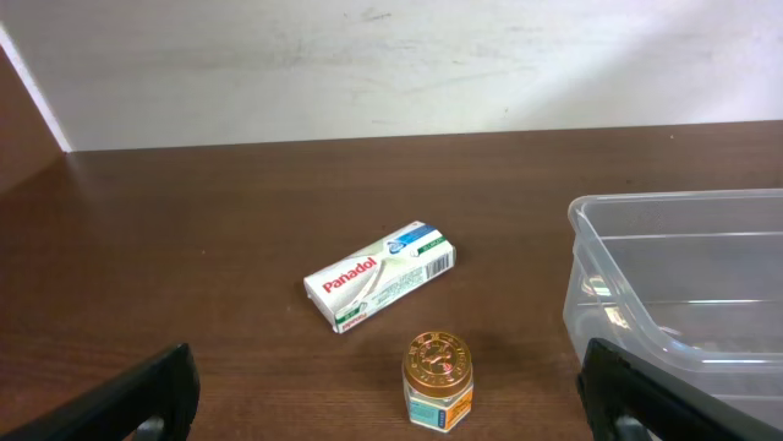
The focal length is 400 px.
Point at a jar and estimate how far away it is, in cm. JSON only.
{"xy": [436, 361], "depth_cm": 22.4}
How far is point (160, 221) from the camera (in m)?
0.460
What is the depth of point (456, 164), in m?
0.531
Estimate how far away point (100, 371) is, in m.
0.290
